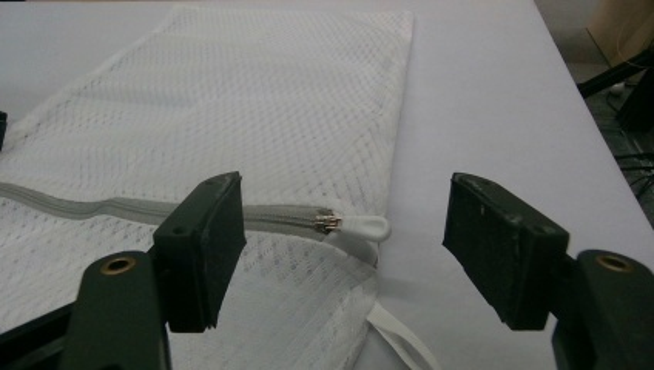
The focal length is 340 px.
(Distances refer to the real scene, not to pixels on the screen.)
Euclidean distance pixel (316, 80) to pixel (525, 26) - 0.20 meters.
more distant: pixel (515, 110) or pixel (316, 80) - Pixel (316, 80).
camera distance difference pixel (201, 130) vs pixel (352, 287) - 0.09 meters.
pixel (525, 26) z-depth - 0.31 meters.
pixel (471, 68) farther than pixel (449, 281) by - 0.12 meters.
